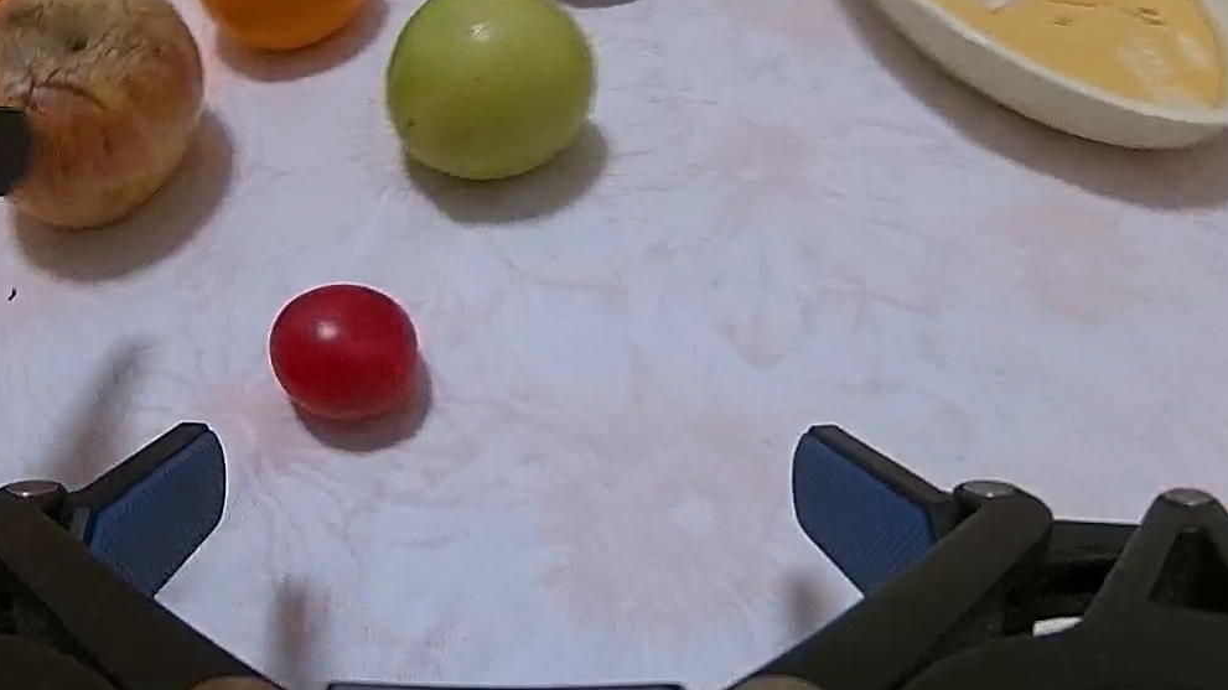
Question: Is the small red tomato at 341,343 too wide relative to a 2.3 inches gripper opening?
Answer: No

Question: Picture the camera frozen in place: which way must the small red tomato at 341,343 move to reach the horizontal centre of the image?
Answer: right

